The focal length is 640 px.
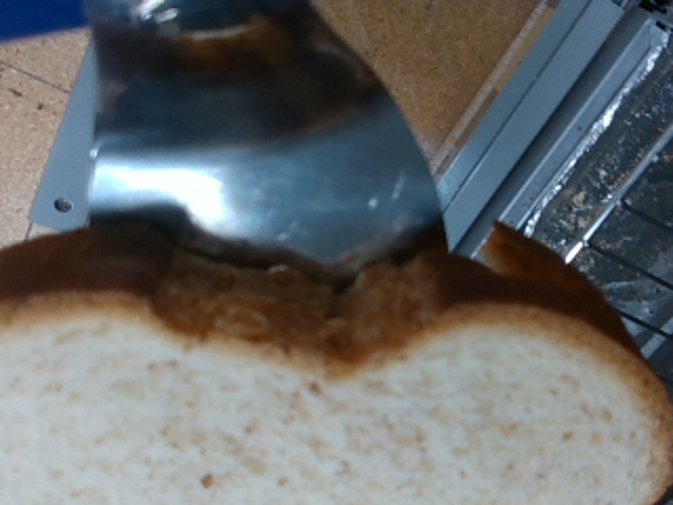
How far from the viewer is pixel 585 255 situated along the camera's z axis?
1.015 feet

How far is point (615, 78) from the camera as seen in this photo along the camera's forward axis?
0.249 metres

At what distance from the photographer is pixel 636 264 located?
31.3 centimetres

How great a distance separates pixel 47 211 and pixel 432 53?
0.197 m

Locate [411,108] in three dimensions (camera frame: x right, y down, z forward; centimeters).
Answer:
(3.4, -7.4, 33.6)

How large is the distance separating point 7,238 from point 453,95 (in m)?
0.257

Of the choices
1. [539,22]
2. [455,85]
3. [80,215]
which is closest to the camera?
[539,22]

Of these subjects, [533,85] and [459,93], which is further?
[459,93]

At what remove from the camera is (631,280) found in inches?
12.51

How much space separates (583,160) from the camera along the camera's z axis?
0.869ft

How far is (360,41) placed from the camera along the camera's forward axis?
1.040 feet

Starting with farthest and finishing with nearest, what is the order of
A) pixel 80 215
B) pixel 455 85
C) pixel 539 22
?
pixel 455 85
pixel 80 215
pixel 539 22

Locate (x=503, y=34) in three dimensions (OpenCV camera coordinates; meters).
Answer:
(0.078, -0.106, 0.320)

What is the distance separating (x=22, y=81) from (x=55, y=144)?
0.224ft

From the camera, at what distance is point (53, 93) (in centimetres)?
32.1

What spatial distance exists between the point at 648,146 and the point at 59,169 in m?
0.254

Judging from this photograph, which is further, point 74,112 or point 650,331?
point 650,331

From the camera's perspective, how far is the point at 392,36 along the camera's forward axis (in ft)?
1.040

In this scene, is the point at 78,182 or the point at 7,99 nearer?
the point at 78,182

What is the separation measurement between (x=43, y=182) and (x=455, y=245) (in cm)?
18.5

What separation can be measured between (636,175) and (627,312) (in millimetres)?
76

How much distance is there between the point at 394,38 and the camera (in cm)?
31.8

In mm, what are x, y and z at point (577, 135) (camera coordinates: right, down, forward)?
(93, -46, 260)
